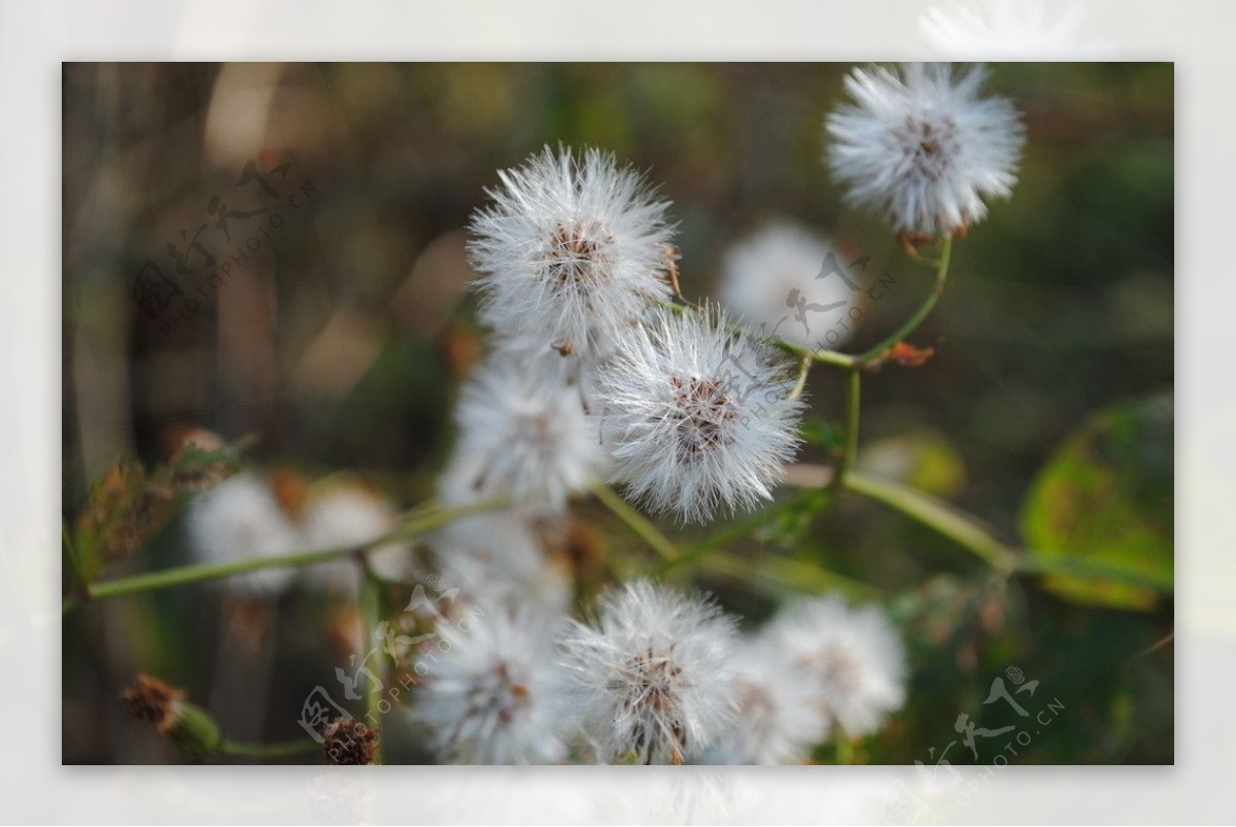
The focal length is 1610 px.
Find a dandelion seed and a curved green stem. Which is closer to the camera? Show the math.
Dandelion seed: at (696, 414), depth ~ 14.7 cm
Curved green stem: at (270, 563), depth ~ 17.7 cm
Comparison: 14.7 < 17.7
Closer: dandelion seed
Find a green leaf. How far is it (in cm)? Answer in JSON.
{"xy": [1107, 508], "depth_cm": 18.1}
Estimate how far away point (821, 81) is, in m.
0.174
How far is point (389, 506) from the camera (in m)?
0.180
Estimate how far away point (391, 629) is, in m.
0.176
